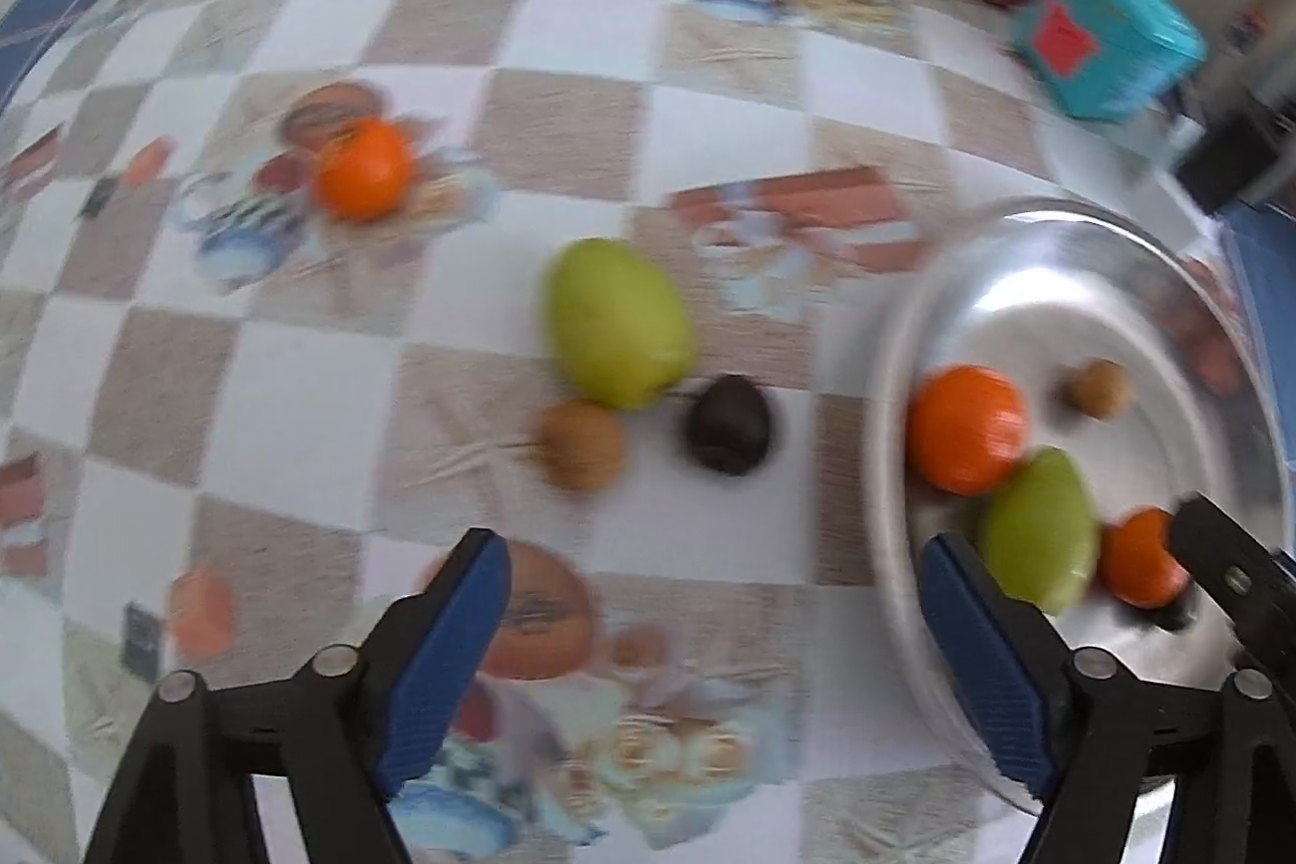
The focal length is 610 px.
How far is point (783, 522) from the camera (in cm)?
17.8
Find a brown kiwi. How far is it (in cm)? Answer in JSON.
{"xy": [583, 443], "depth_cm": 15.4}
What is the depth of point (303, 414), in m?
0.162
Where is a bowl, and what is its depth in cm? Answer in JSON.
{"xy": [1076, 265], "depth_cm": 22.2}
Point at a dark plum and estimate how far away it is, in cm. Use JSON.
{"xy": [727, 425], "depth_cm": 16.5}
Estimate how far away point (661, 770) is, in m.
0.145
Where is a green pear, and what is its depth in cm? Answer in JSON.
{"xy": [617, 323], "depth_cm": 15.5}
